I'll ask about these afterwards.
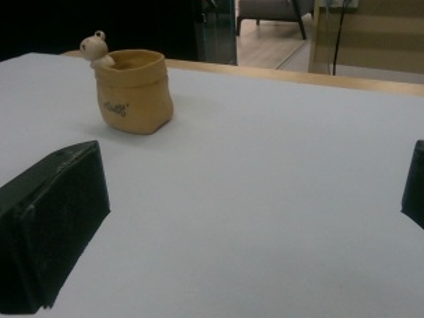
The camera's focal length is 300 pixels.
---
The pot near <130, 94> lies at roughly 13 in from the camera.
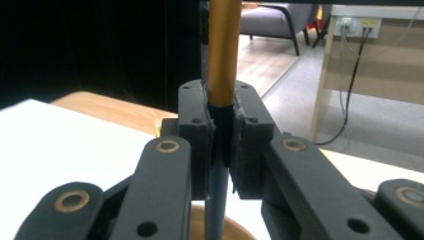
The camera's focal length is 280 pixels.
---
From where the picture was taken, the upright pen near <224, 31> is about 3 in away.
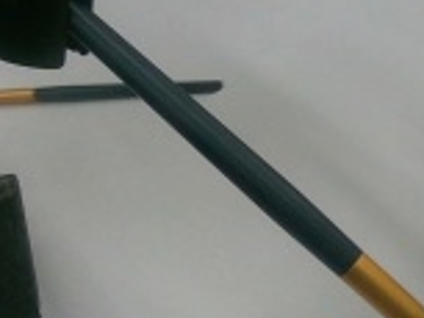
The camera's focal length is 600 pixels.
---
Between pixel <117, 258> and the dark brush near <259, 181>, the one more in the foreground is the dark brush near <259, 181>.
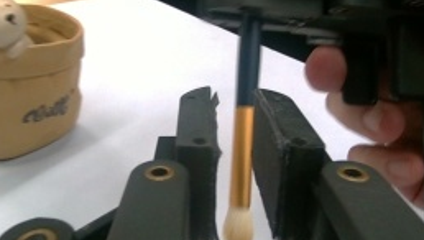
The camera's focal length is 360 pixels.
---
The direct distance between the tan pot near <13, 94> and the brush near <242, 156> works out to 6 in.
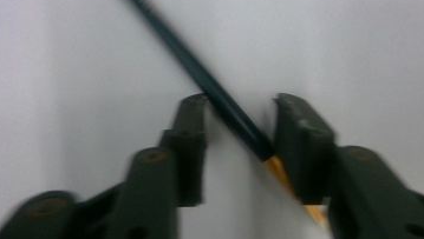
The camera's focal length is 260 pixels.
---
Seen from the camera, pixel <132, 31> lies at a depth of 4 in.
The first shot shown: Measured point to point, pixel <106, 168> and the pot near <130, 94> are 3 in apart.
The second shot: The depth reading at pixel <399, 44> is 47 in.
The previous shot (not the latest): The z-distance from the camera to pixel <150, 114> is 12 in.
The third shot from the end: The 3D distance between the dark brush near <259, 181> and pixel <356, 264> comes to 1 in.
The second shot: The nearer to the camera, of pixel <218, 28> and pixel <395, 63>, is pixel <218, 28>.
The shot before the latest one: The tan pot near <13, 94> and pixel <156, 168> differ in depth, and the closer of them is pixel <156, 168>.
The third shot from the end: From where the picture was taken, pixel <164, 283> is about 9 in away.
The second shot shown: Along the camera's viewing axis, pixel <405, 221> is 2 in out.
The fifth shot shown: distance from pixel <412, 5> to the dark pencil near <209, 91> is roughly 4 in
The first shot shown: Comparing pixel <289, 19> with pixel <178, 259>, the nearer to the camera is pixel <178, 259>.
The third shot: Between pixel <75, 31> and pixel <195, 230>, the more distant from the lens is pixel <195, 230>.
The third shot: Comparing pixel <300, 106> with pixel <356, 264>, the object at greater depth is pixel <300, 106>.
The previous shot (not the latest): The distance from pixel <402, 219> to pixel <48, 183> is 8 in.
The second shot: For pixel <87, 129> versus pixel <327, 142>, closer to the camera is pixel <87, 129>.
